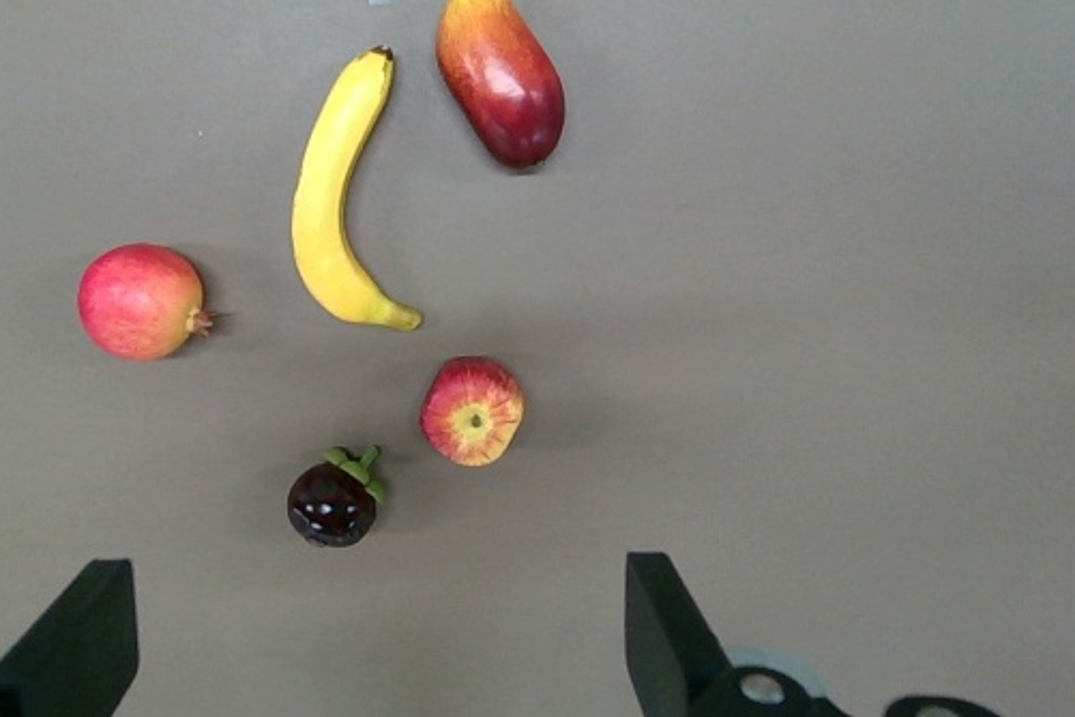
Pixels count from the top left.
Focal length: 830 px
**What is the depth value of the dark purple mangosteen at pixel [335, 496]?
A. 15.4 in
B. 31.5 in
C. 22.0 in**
C

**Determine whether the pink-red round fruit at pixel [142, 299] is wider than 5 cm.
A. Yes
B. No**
A

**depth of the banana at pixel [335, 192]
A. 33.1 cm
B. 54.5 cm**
B

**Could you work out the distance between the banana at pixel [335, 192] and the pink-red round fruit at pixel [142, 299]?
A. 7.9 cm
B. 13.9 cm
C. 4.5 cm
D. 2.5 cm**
B

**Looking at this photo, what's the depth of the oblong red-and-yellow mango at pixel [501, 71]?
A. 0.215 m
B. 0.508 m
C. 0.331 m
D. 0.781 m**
B

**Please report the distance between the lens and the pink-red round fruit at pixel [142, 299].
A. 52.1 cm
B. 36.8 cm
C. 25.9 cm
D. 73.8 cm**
A

